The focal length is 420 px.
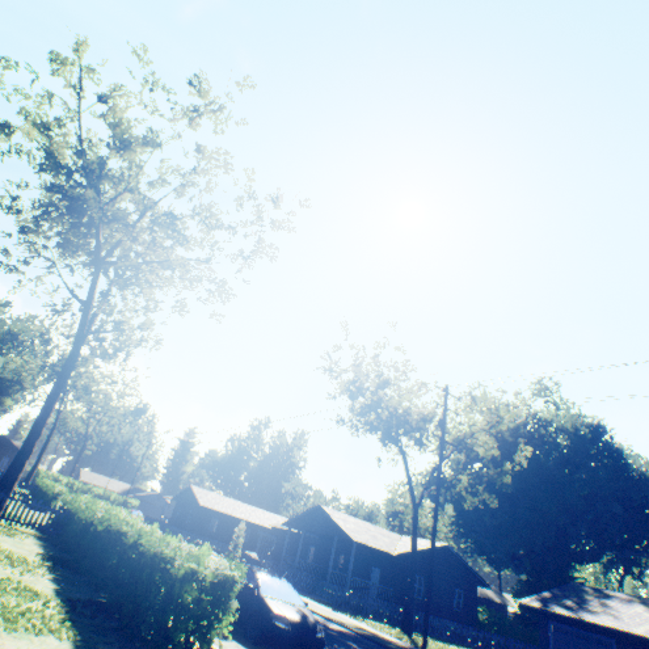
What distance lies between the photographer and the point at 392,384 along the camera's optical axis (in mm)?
32511

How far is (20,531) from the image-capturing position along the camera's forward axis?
17.5 meters

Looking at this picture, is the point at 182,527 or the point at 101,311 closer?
the point at 101,311

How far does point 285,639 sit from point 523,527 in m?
46.8

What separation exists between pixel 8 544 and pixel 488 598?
241ft

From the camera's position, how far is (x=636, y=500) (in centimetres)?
5005

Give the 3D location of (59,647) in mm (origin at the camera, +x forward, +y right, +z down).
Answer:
(6904, -4410, 5304)

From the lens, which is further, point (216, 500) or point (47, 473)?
point (47, 473)

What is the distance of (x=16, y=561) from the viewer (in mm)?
11537

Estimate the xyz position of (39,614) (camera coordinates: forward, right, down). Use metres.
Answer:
(7.89, -5.45, 5.49)

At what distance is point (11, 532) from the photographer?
16246 millimetres

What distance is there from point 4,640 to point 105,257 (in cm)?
1969

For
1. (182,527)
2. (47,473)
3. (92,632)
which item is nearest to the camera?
(92,632)

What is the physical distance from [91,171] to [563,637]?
36.8 m

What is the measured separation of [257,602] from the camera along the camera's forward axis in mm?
11790

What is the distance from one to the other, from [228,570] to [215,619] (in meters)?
0.74

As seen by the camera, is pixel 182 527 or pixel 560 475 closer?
pixel 560 475

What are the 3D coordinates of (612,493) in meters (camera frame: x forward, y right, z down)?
(51.32, 32.12, 18.83)

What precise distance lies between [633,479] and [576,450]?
252 inches

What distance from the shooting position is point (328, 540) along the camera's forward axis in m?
45.0

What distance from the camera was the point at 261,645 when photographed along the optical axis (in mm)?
11244

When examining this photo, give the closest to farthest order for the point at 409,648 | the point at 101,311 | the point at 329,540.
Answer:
the point at 409,648, the point at 101,311, the point at 329,540

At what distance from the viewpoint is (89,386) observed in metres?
62.3
